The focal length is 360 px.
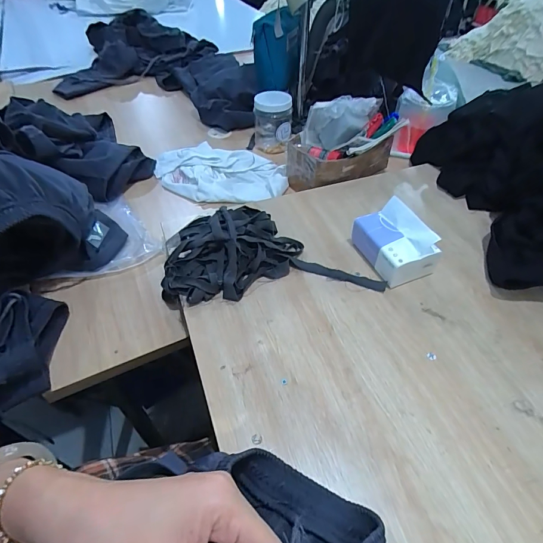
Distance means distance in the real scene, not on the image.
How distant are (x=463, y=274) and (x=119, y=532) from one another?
0.575 meters

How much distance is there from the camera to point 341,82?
3.063ft

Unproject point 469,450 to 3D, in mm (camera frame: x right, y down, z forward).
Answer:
(226, 204, 405)

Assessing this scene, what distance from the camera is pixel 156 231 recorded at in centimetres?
66.7

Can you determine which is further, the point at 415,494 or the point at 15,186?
the point at 15,186

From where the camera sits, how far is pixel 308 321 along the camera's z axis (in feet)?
1.698

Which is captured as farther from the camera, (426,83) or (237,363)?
(426,83)

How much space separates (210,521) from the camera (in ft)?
0.594

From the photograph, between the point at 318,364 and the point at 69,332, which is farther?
the point at 69,332

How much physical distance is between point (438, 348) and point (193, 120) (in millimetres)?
877

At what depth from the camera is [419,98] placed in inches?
31.81

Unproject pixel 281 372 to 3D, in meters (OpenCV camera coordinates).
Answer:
(0.014, 0.132, 0.465)

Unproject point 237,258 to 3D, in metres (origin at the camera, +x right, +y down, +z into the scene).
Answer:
(-0.054, -0.021, 0.554)

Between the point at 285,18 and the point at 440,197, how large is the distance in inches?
20.71

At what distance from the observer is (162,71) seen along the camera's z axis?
1216mm

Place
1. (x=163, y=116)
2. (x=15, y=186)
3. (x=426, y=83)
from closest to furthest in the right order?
(x=15, y=186), (x=426, y=83), (x=163, y=116)

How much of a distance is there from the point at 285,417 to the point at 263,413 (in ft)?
0.088

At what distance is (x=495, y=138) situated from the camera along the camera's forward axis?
2.243 ft

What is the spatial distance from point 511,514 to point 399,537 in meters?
0.122

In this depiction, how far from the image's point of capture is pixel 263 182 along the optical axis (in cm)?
80.8

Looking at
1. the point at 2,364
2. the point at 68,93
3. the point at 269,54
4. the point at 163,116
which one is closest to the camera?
the point at 2,364

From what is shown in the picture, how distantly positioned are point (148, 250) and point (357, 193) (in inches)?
16.83

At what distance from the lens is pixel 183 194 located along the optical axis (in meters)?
0.789
